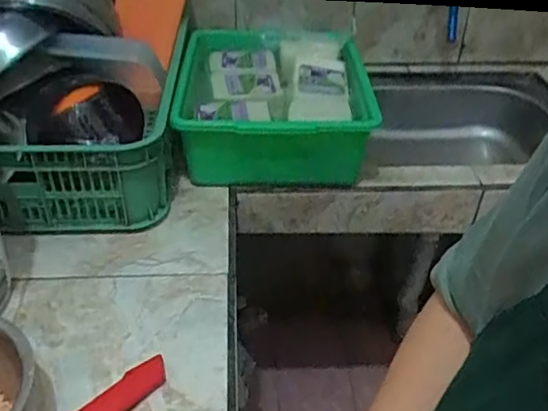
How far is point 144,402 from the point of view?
58.5 cm

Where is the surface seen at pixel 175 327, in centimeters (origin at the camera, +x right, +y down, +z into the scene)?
(-11.5, 14.2, 67.7)

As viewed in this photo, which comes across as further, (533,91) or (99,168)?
(533,91)

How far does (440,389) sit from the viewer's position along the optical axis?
39.9cm

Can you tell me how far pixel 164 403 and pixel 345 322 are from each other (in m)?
1.365

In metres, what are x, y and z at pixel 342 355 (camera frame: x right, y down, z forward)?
(0.224, 0.494, 1.912)

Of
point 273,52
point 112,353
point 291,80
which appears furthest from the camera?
point 273,52

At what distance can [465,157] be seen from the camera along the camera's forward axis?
1295 mm

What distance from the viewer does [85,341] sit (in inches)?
25.86

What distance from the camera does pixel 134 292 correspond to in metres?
0.721

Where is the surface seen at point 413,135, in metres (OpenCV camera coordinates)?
(0.308, -0.153, 1.280)

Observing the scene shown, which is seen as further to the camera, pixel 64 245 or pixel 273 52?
pixel 273 52

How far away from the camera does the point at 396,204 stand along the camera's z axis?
939 millimetres

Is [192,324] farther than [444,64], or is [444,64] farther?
[444,64]

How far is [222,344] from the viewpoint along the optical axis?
0.655 m

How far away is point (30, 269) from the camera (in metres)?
0.723

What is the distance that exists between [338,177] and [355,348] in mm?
1166

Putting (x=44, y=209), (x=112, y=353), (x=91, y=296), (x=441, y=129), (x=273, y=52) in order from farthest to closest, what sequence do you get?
(x=441, y=129), (x=273, y=52), (x=44, y=209), (x=91, y=296), (x=112, y=353)

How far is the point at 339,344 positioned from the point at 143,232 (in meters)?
1.234

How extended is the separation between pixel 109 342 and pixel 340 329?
4.324 ft

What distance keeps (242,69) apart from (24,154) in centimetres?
44.9

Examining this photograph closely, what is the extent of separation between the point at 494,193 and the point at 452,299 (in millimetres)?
572

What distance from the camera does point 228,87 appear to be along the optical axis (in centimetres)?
97.2
